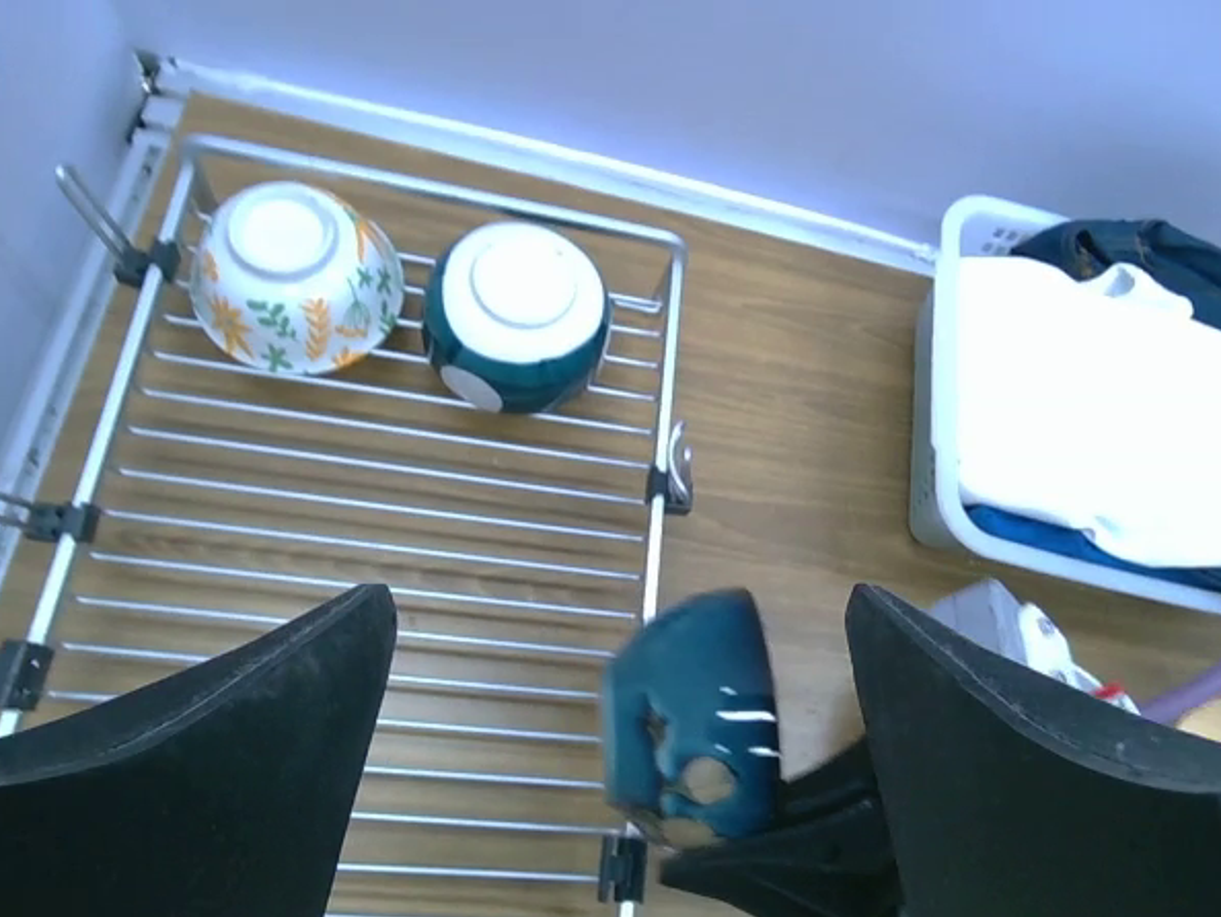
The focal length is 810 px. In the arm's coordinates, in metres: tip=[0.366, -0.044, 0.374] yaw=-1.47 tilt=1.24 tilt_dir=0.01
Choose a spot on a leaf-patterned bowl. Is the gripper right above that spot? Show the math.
Leaf-patterned bowl: pixel (299, 282)
Going straight down, the gripper lands at: (491, 737)
Offset right in the picture ≈ -0.125 m
Offset up in the picture ≈ 0.229 m
Picture right, in the arm's axes = (cos(yaw), sin(yaw)) = (cos(-1.47), sin(-1.47)) = (0.101, -0.995)
Picture up, in the arm's axes = (-sin(yaw), cos(yaw)) = (0.995, 0.101)
Move = offset right × picture right + offset up × picture up = -0.125 × (0.101, -0.995) + 0.229 × (0.995, 0.101) = (0.215, 0.148) m
Target = tip + move = (0.366, -0.044) + (0.215, 0.148) = (0.581, 0.104) m
Distance to move = √(0.215² + 0.148²) = 0.261 m
Lined up (within 0.02 m)? 0.261 ≥ 0.02, so no
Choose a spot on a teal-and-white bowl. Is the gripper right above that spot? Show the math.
Teal-and-white bowl: pixel (516, 307)
Going straight down, the gripper lands at: (491, 737)
Offset right in the picture ≈ -0.008 m, after correcting for the viewing angle (in raw pixels, the point is right of the landing spot)
Offset up in the picture ≈ 0.222 m
Picture right, in the arm's axes = (cos(yaw), sin(yaw)) = (cos(-1.47), sin(-1.47)) = (0.101, -0.995)
Picture up, in the arm's axes = (-sin(yaw), cos(yaw)) = (0.995, 0.101)
Move = offset right × picture right + offset up × picture up = -0.008 × (0.101, -0.995) + 0.222 × (0.995, 0.101) = (0.220, 0.030) m
Target = tip + move = (0.366, -0.044) + (0.220, 0.030) = (0.586, -0.014) m
Distance to move = √(0.220² + 0.030²) = 0.222 m
Lined up (within 0.02 m)? 0.222 ≥ 0.02, so no
